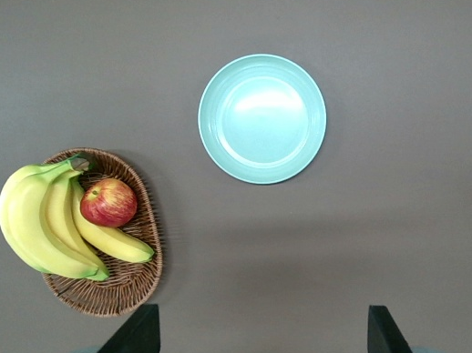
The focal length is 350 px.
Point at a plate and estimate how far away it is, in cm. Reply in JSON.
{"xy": [262, 115], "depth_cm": 56.2}
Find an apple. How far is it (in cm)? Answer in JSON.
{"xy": [108, 203], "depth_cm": 51.2}
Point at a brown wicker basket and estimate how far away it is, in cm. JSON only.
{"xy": [113, 297], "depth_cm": 58.7}
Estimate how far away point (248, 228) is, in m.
0.584
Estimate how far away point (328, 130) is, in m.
0.564
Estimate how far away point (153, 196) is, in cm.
58.3
